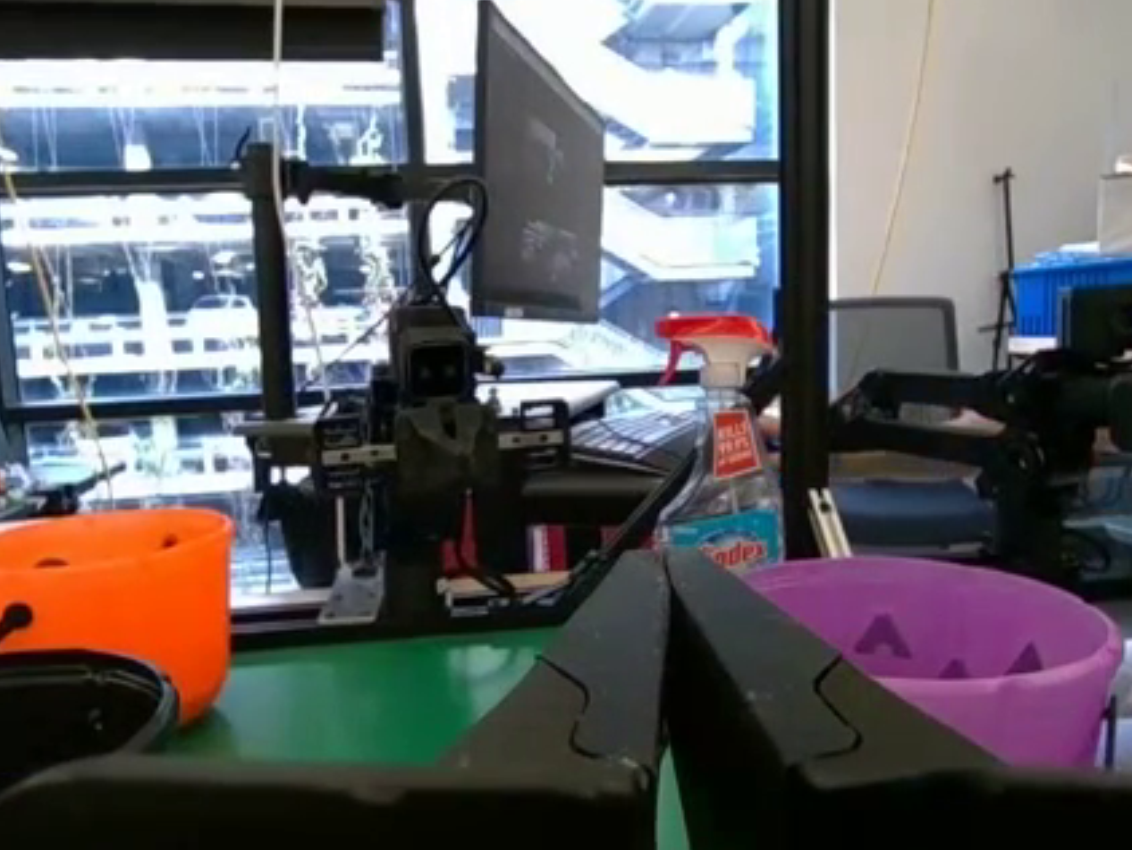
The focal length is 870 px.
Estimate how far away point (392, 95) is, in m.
3.396
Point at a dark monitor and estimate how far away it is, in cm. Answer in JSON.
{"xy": [540, 170], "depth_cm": 119.1}
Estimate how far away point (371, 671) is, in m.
0.687
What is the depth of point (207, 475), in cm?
339.2
